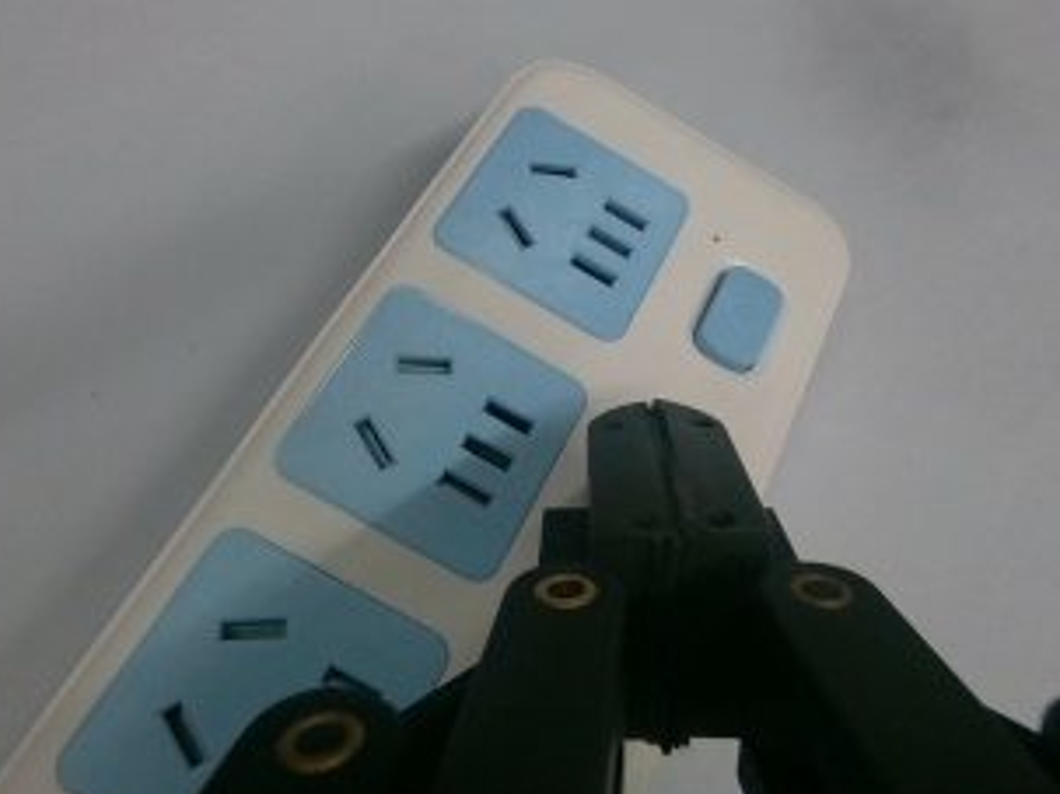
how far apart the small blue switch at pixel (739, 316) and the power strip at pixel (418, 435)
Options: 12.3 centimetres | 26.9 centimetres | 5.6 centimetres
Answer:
5.6 centimetres
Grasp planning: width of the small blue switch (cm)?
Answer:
1.2 centimetres.
